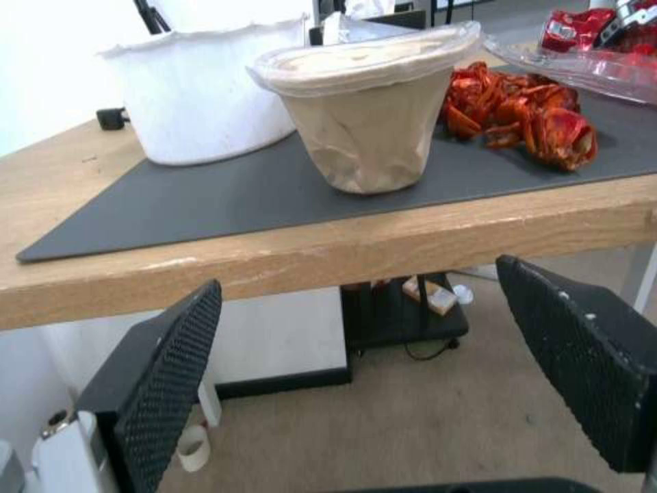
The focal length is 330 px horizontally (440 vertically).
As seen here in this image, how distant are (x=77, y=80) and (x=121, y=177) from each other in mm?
604

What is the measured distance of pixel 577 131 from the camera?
18.9 cm

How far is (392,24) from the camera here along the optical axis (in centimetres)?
63.2

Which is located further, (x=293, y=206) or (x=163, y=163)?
(x=163, y=163)

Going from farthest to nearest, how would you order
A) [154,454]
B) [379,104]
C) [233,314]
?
[233,314], [379,104], [154,454]

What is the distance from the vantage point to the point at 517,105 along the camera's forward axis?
23.0 centimetres

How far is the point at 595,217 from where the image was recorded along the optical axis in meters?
0.17

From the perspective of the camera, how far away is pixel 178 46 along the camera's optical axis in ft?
0.91

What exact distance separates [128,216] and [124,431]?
223 millimetres

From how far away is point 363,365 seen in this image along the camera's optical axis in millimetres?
1149

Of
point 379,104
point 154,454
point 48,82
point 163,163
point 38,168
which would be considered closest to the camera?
point 154,454

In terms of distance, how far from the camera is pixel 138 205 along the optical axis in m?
0.27

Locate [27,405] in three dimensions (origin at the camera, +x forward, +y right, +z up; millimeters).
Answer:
(906, -825, -324)

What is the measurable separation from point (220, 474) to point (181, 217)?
0.87 m

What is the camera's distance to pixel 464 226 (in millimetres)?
179

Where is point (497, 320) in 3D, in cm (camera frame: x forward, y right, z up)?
(122.4, 63.3, -20.0)

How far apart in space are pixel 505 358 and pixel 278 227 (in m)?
1.12

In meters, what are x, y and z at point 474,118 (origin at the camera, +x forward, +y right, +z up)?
(0.263, 0.117, 0.077)

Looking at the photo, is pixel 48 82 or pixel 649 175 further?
pixel 48 82

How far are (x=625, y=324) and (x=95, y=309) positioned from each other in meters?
0.24

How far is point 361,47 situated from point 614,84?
0.19 m

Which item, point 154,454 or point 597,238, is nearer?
point 154,454

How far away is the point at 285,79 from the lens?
0.16 metres
